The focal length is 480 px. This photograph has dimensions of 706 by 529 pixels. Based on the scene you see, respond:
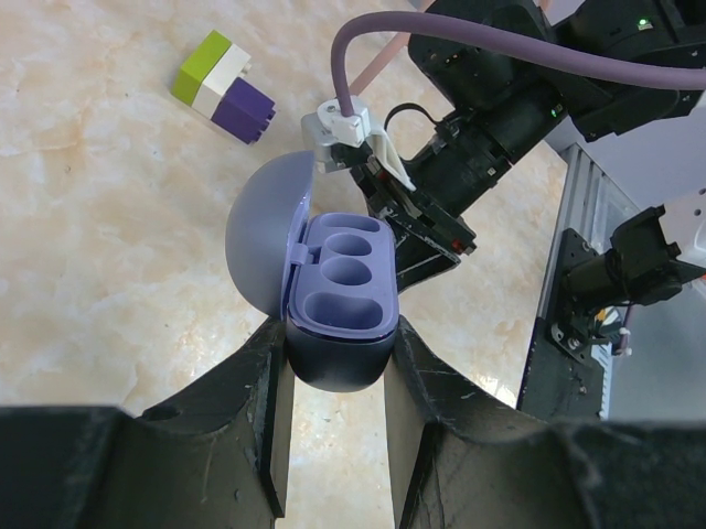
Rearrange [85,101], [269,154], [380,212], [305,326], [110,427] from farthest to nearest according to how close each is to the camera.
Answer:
[269,154]
[85,101]
[380,212]
[305,326]
[110,427]

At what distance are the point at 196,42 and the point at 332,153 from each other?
236 millimetres

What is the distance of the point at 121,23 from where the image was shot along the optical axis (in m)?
0.399

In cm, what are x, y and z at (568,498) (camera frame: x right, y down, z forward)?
(1.4, 1.5, 3.1)

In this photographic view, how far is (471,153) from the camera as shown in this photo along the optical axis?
334 mm

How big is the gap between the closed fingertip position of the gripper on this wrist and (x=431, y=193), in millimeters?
216

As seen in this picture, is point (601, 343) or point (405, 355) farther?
point (601, 343)

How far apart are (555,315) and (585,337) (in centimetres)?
5.0

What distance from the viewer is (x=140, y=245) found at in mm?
334

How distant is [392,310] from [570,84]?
0.243 metres

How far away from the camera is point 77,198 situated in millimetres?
322

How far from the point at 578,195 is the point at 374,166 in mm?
523

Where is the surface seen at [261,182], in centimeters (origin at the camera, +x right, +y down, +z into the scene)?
(-2.3, -2.0, 11.7)

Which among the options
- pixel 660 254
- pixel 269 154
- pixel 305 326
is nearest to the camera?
pixel 305 326

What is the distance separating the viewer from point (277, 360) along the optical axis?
0.344 feet

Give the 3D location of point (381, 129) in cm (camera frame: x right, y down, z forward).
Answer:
(1.7, -8.6, 30.2)

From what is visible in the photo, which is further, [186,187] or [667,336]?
[667,336]

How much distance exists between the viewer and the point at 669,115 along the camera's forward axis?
29.7 centimetres

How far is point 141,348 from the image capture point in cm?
30.8

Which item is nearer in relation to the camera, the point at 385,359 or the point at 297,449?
the point at 385,359

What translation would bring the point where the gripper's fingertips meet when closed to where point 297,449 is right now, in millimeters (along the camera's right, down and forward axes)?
(-35, 114, 192)

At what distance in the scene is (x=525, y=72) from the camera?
299mm

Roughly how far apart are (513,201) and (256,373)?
0.597m

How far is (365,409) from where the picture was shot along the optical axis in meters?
0.386

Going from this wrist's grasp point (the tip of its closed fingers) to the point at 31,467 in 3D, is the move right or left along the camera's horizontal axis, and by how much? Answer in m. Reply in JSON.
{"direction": "left", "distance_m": 0.017}

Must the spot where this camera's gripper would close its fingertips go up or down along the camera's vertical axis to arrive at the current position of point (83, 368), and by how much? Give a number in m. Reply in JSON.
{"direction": "down", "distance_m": 0.045}

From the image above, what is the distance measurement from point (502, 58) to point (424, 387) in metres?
0.257
